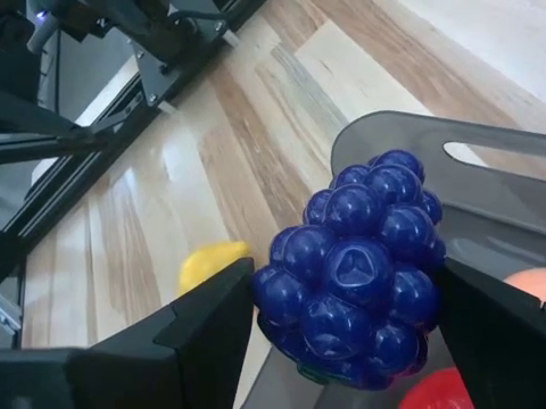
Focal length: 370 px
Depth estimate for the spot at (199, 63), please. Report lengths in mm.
410 millimetres
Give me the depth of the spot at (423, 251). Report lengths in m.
0.083 metres
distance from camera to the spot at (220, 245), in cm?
26.2 centimetres
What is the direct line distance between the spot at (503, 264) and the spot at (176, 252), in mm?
259 millimetres
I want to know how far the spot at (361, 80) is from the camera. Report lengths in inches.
10.8 inches
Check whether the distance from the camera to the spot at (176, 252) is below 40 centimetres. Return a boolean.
true
